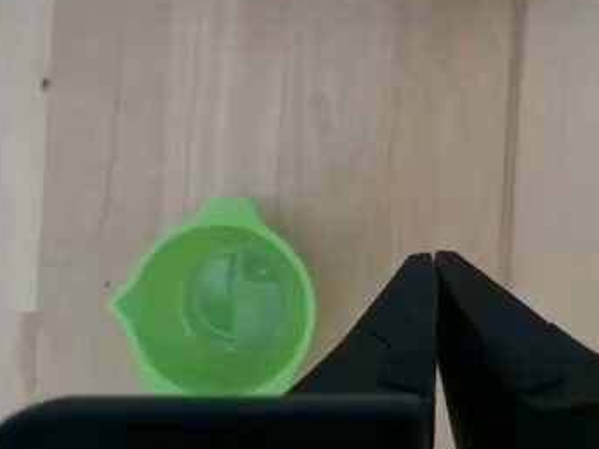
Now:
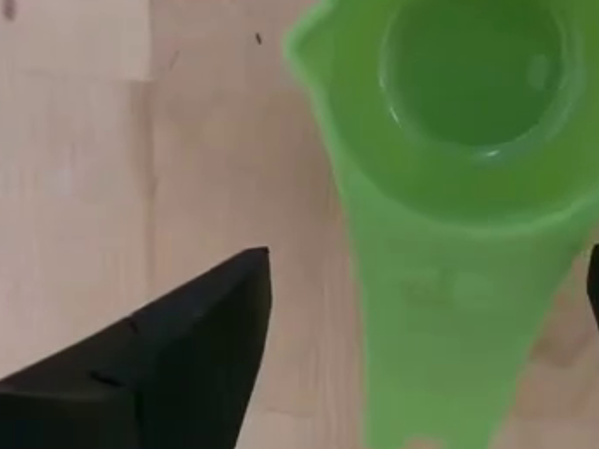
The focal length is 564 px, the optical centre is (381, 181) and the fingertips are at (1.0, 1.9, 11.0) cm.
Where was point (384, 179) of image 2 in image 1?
[170, 372]
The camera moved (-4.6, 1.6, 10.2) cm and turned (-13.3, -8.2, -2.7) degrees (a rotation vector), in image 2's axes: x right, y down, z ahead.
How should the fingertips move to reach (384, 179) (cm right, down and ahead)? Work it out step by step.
Same point in image 1: (170, 372)
Lens distortion: small
With the camera's turn undone = (170, 372) rotated by (13.3, 8.2, 2.7) degrees = (261, 222)
Parallax in x = 261 - 384 = -123 px
Pixels from centre = 261 - 381 = -120 px
Depth = (focal length · move right - pixels from centre · move ahead) / parallax = (564 · (-4.6) - (-120) · 10.2) / (-123) = (-2594.4 - (-1224)) / (-123) = -1370.4 / (-123) = 11.1 cm
Right of the camera = (x - centre x) · depth / focal length = (384 - 381) · 11.1 / 564 = 0.1 cm
Down from the camera = (y - centre y) · depth / focal length = (179 - 181) · 11.1 / 564 = 0.0 cm
Offset = (right, down, depth) - fingertips = (0.1, 0.0, 11.1) - (1.0, 1.9, 11.0) = (-0.9, -1.9, 0.1) cm
If I closed now, would that point be between the fingertips? maybe
